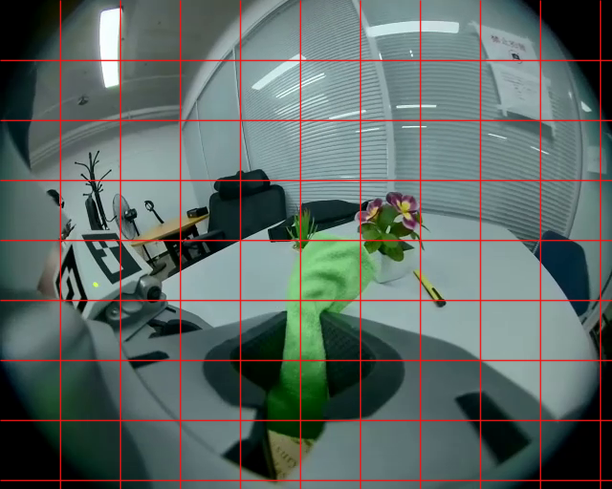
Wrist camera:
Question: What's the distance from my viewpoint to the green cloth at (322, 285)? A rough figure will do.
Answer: Close to 108 millimeters.

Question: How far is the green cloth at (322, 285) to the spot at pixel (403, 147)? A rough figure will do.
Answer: roughly 741 millimeters

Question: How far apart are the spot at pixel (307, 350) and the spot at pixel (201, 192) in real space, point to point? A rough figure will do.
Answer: The distance is about 2926 millimeters.

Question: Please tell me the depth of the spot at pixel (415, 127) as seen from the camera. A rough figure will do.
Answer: Somewhere near 432 millimeters.

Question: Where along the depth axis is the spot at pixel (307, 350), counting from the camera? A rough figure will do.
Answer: Estimated at 94 millimeters.

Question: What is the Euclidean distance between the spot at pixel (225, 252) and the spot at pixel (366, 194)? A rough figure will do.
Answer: Straight line: 698 millimeters.

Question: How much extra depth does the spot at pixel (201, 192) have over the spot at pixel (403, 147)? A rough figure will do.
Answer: Just about 1643 millimeters.

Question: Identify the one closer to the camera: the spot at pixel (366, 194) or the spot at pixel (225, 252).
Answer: The spot at pixel (225, 252) is nearer the lens.

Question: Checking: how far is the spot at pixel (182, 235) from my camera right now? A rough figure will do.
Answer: 1095 millimeters, roughly.

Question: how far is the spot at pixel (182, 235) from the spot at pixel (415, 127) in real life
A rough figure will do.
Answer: That's roughly 1799 millimeters.

